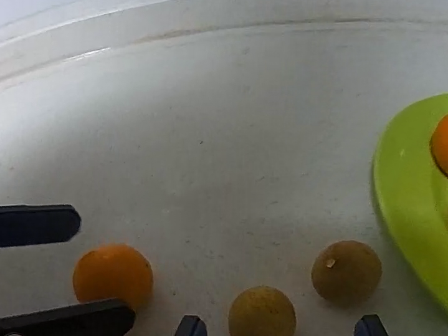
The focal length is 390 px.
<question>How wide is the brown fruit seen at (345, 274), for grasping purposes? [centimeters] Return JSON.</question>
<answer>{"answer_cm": 2.7}</answer>
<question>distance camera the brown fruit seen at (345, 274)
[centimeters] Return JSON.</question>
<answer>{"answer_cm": 14.8}</answer>
